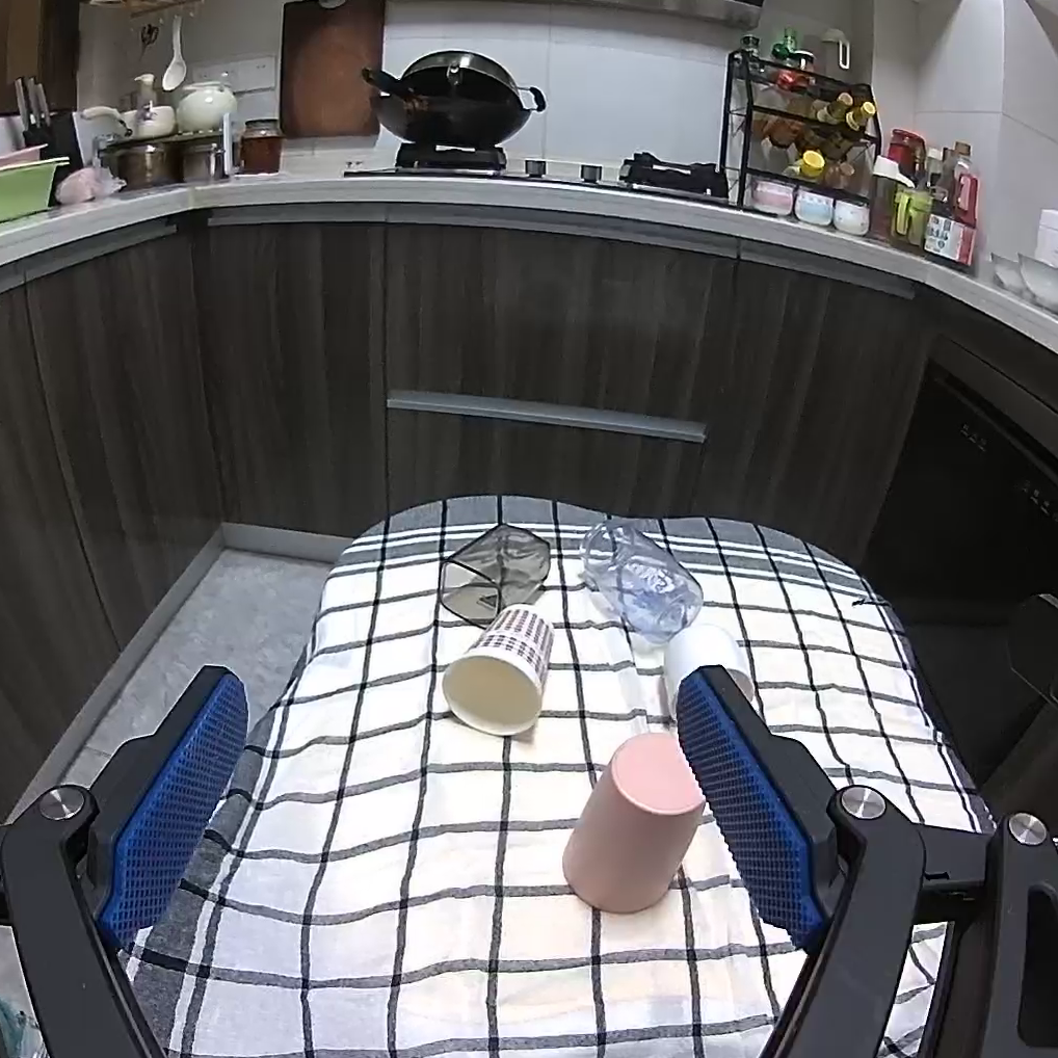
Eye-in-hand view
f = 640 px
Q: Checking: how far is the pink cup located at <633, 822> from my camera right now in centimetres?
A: 29.2
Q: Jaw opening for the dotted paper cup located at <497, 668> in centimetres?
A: 6.6
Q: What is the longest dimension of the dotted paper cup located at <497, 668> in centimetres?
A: 10.0
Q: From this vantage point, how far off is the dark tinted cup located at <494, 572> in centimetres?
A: 59.5
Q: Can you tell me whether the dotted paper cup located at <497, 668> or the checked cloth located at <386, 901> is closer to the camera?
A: checked cloth
